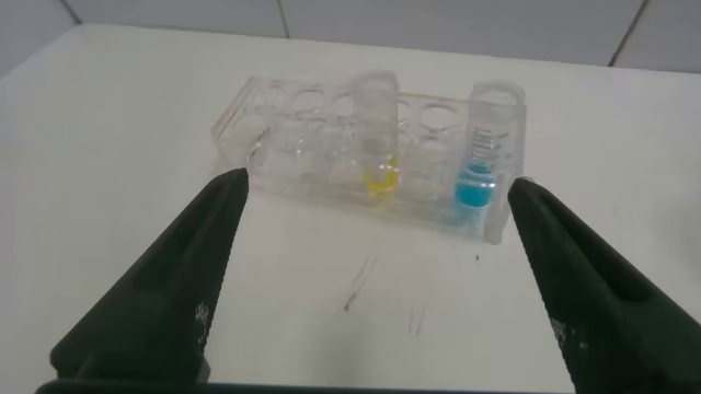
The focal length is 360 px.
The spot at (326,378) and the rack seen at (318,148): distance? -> Roughly 7.7 inches
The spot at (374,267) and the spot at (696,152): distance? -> Roughly 12.5 inches
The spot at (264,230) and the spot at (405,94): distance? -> Roughly 8.7 inches
